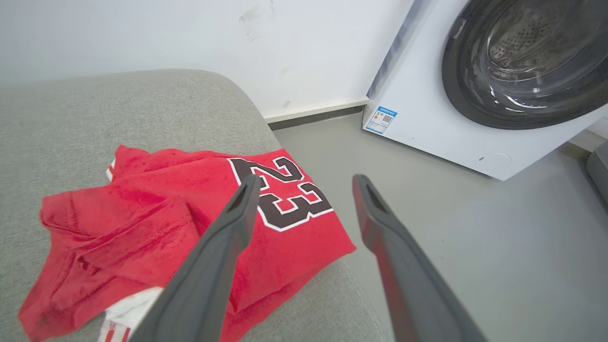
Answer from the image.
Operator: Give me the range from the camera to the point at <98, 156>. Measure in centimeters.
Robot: 23 centimeters.
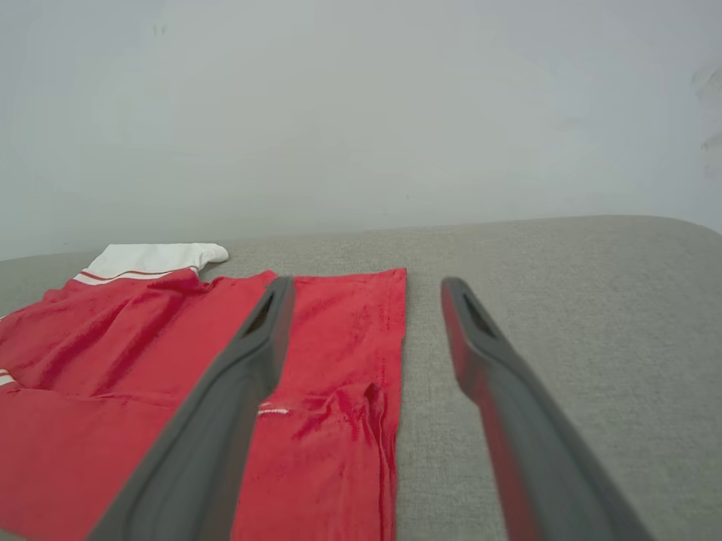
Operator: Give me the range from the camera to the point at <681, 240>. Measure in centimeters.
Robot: 37 centimeters.
